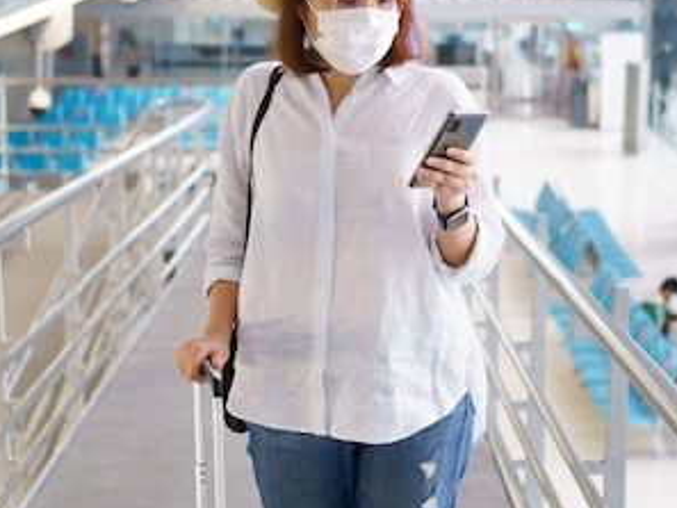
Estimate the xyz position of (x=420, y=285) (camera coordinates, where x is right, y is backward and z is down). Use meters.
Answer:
(0.15, -2.95, 0.06)

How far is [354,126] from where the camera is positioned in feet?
9.66

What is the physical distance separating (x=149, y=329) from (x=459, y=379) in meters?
5.26

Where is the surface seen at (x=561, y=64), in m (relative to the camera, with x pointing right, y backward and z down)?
(4.56, -33.22, -3.86)

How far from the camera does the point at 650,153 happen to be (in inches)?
1054

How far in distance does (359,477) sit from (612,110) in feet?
89.0

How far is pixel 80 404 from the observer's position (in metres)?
6.69

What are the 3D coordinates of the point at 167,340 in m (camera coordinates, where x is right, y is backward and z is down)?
(-0.82, -7.87, 0.41)

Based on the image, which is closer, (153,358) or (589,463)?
(589,463)

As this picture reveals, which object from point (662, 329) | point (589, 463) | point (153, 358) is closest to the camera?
point (589, 463)

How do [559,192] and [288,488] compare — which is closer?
[288,488]

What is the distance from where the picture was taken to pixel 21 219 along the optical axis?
4.72 m

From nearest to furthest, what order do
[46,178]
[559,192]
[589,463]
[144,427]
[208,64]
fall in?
[589,463], [144,427], [46,178], [559,192], [208,64]

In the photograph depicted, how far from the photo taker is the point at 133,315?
326 inches

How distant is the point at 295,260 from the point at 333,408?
273 millimetres

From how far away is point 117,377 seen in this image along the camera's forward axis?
280 inches

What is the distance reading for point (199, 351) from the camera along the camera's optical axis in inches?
120

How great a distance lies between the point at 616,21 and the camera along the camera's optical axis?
1360 inches

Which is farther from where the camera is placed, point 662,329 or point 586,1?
point 586,1

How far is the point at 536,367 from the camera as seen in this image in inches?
192

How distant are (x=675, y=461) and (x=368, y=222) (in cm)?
958

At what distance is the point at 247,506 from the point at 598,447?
281 inches

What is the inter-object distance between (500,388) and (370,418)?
7.88 ft
